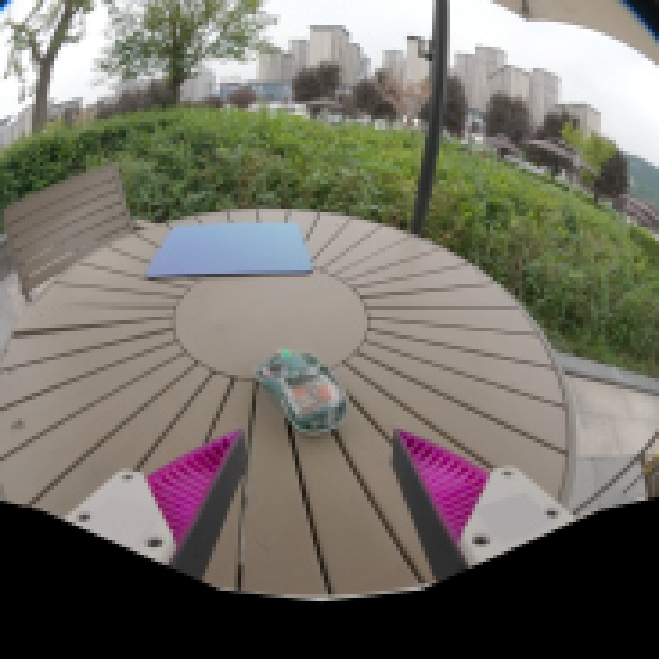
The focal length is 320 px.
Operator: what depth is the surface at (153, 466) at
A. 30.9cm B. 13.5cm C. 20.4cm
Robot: C
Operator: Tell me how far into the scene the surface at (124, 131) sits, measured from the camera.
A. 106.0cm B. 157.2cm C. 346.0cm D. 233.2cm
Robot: D
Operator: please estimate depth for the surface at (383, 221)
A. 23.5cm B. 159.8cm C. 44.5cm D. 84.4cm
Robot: B
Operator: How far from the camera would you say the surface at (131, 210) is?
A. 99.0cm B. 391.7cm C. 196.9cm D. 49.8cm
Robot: C
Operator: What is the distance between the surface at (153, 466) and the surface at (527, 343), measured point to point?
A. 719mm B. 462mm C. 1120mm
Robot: B
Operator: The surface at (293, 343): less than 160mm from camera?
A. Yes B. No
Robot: B
